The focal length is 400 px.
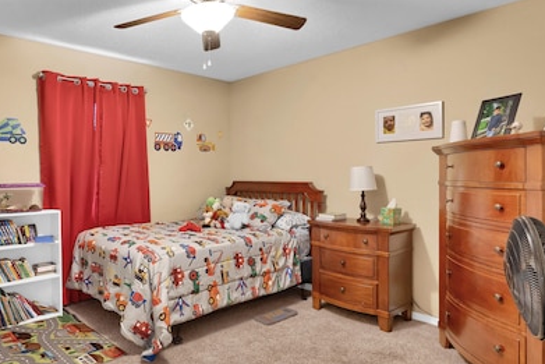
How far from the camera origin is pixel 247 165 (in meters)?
5.15

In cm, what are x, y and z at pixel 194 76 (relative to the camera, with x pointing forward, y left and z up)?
(490, 101, 133)

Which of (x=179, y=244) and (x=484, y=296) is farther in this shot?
(x=179, y=244)

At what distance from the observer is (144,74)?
4366 mm

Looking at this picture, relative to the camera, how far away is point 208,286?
3.14m

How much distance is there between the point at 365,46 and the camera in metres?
4.01

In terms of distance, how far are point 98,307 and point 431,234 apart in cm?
312

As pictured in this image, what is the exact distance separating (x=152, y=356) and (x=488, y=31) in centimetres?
347

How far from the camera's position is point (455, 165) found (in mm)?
2898

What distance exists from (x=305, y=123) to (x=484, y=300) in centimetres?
253

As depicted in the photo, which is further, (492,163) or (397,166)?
(397,166)

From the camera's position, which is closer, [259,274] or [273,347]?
[273,347]

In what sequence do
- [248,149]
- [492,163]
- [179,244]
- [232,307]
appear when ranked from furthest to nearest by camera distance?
[248,149] → [232,307] → [179,244] → [492,163]

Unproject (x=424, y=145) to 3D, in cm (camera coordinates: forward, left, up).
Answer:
(365, -128, 31)

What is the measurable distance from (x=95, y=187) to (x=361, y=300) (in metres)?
2.77

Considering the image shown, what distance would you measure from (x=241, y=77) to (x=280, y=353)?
3466 millimetres

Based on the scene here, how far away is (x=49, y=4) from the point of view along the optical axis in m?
2.73

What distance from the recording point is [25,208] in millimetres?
3334

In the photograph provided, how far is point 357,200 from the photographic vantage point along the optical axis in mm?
4115

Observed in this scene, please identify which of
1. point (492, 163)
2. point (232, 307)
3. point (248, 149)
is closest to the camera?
point (492, 163)

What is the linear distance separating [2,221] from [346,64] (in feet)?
11.8

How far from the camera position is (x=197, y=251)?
3.06m

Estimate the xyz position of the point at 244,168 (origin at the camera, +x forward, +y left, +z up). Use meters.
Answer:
(5.19, 0.40, 0.18)
